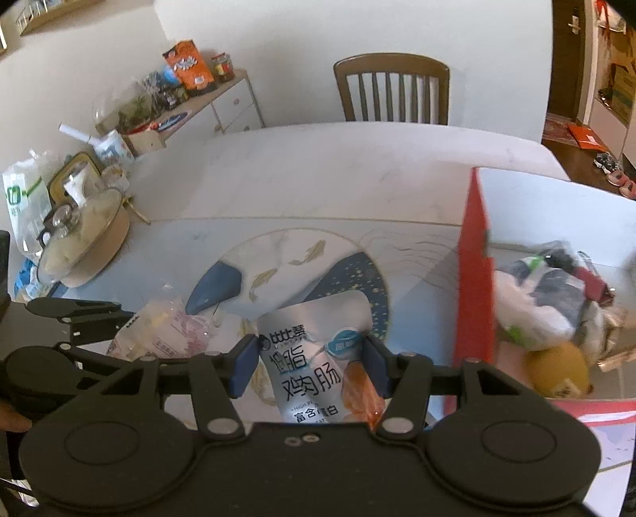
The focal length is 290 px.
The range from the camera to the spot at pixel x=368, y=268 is 0.333 metres.
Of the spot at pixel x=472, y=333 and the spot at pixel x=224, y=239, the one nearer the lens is the spot at pixel x=472, y=333.
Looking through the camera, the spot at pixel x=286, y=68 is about 1.052 metres away.
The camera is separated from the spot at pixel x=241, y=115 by 1.134 metres.
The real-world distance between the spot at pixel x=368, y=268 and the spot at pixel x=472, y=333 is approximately 0.161 metres.
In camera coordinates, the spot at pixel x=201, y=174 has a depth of 0.574 metres.
